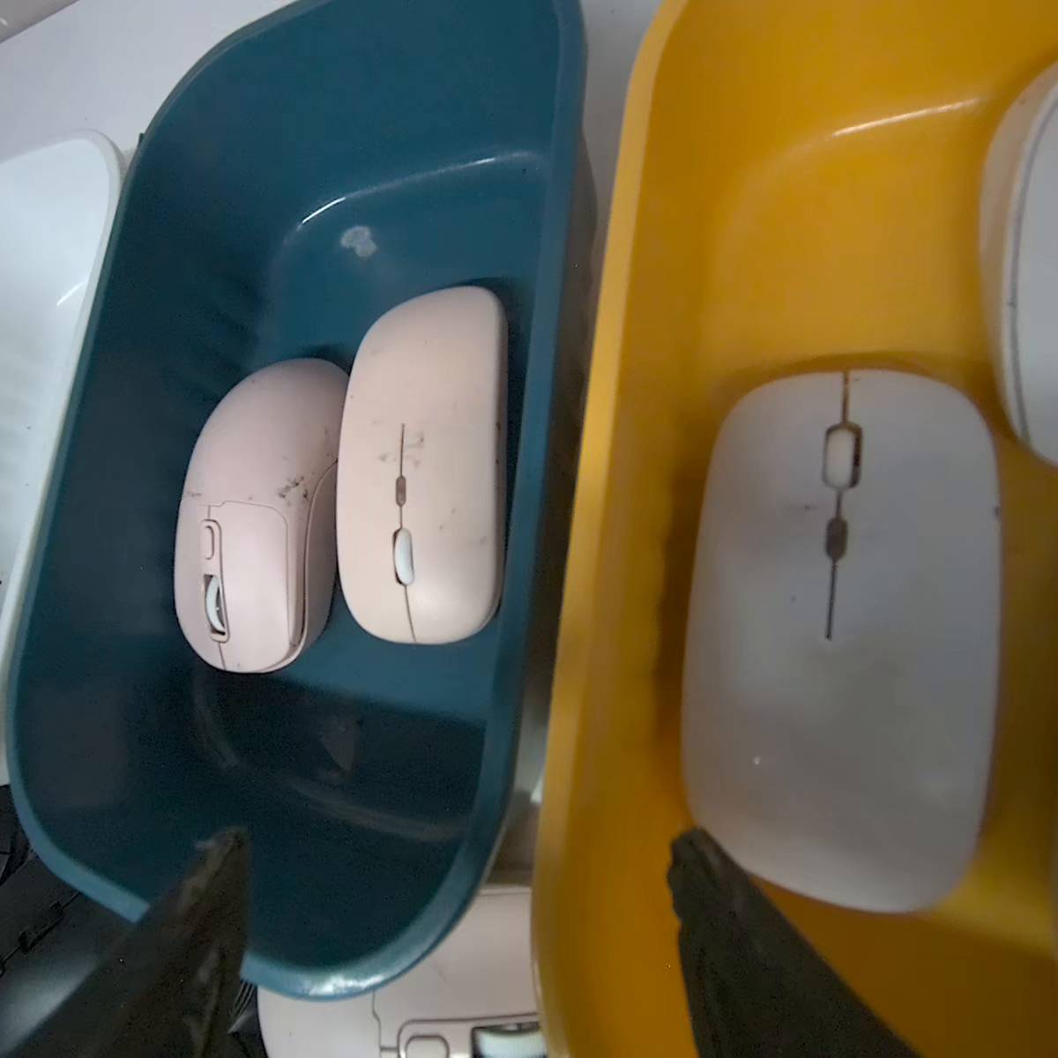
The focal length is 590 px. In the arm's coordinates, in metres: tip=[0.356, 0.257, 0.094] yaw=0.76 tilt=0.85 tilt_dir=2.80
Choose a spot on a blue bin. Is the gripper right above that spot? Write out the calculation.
Blue bin: pixel (356, 167)
Spot straight below the gripper: (500, 841)
Gap right in the picture ≈ -0.075 m
Gap up in the picture ≈ 0.208 m
Picture right, in the arm's axes = (cos(yaw), sin(yaw)) = (cos(0.76), sin(0.76)) = (0.725, 0.689)
Picture up, in the arm's axes = (-sin(yaw), cos(yaw)) = (-0.689, 0.725)
Move = gap right × picture right + gap up × picture up = -0.075 × (0.725, 0.689) + 0.208 × (-0.689, 0.725) = (-0.198, 0.099) m
New position = tip + move = (0.356, 0.257) + (-0.198, 0.099) = (0.158, 0.356) m
Distance to move = √((-0.198)² + 0.099²) = 0.221 m
Lined up (within 0.02 m)? 0.221 ≥ 0.02, so no
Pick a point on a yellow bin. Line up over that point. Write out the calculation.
Yellow bin: pixel (809, 119)
Spot straight below the gripper: (500, 841)
Gap right in the picture ≈ 0.071 m
Gap up in the picture ≈ 0.165 m
Picture right, in the arm's axes = (cos(yaw), sin(yaw)) = (cos(0.76), sin(0.76)) = (0.725, 0.689)
Picture up, in the arm's axes = (-sin(yaw), cos(yaw)) = (-0.689, 0.725)
Move = gap right × picture right + gap up × picture up = 0.071 × (0.725, 0.689) + 0.165 × (-0.689, 0.725) = (-0.062, 0.169) m
New position = tip + move = (0.356, 0.257) + (-0.062, 0.169) = (0.294, 0.426) m
Distance to move = √((-0.062)² + 0.169²) = 0.180 m
Lined up before moving (within 0.02 m)? 0.180 ≥ 0.02, so no
